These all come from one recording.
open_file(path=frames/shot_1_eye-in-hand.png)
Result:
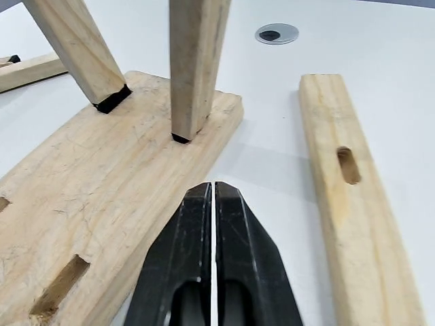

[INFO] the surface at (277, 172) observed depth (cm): 17.5
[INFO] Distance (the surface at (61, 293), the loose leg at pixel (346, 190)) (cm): 18.5
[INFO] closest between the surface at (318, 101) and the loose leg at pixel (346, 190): loose leg at pixel (346, 190)
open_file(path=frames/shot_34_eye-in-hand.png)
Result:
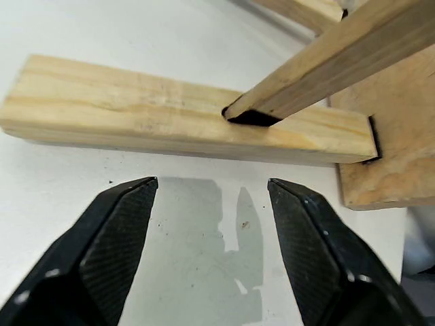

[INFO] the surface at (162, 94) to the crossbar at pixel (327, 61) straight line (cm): 7.4
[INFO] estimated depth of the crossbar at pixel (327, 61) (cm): 6.5
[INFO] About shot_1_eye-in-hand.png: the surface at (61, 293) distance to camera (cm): 11.6
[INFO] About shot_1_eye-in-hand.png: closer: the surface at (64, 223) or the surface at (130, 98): surface at (64, 223)
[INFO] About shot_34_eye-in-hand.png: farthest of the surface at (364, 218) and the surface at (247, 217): surface at (364, 218)
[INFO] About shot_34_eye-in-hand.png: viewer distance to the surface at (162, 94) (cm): 10.5
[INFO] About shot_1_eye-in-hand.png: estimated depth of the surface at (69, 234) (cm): 13.2
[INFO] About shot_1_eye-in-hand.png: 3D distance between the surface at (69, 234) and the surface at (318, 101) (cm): 21.8
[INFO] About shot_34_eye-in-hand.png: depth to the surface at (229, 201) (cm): 13.8
